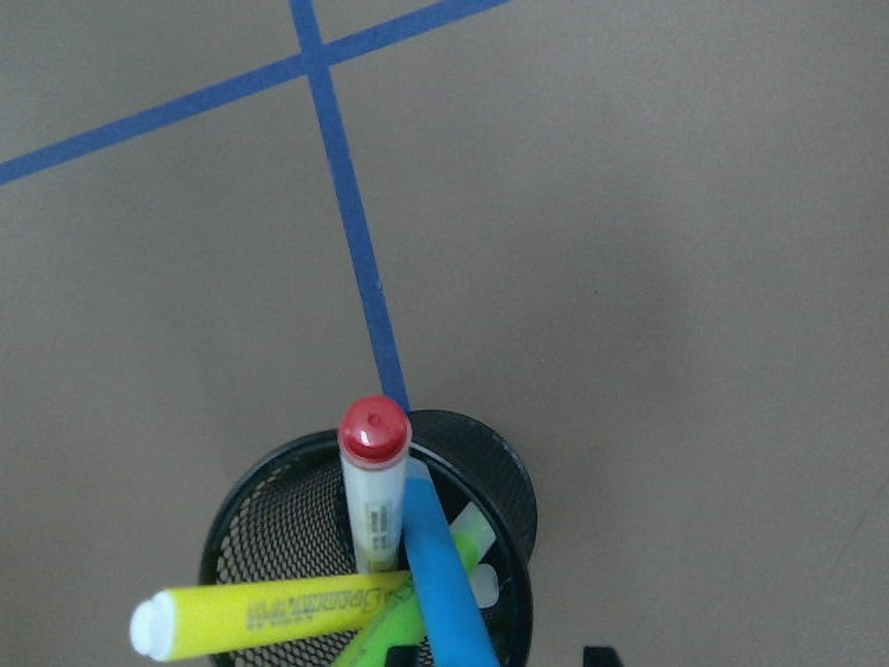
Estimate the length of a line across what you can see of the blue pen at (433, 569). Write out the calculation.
Actual size ~ 1.4 cm
Edges: (412, 577), (459, 560)
Apparent size = sqrt((459 - 412)**2 + (577 - 560)**2) = 50 px
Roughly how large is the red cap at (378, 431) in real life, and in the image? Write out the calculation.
Actual size ~ 1.5 cm
Edges: (339, 431), (410, 431)
Apparent size = 410 - 339 = 71 px
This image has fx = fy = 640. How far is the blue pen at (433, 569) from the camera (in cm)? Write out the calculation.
Distance = focal length * actual size / apparent size = 640 * 1.4 / 50 = 17.9 cm
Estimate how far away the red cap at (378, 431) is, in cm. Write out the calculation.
Distance = focal length * actual size / apparent size = 640 * 1.5 / 71 = 13.5 cm
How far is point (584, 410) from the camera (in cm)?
25.0
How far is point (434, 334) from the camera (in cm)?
26.2
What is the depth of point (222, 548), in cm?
17.6
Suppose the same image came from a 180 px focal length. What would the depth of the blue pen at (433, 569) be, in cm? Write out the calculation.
Distance = focal length * actual size / apparent size = 180 * 1.4 / 50 = 5.0 cm
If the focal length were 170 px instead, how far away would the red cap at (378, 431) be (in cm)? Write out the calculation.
Distance = focal length * actual size / apparent size = 170 * 1.5 / 71 = 3.6 cm
